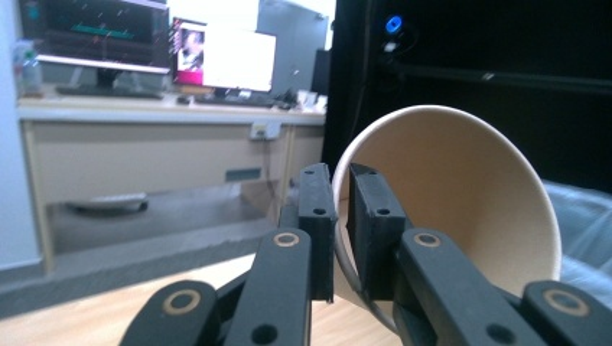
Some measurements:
**Does the spot at pixel (205, 202) lie farther from the camera than the spot at pixel (13, 237)?**
yes

**Is the separation between the spot at pixel (139, 120) and the camera under 2 m?**
yes

**Could you estimate how far the spot at pixel (315, 117) is from the camera (metres)? Number only.**
1.89

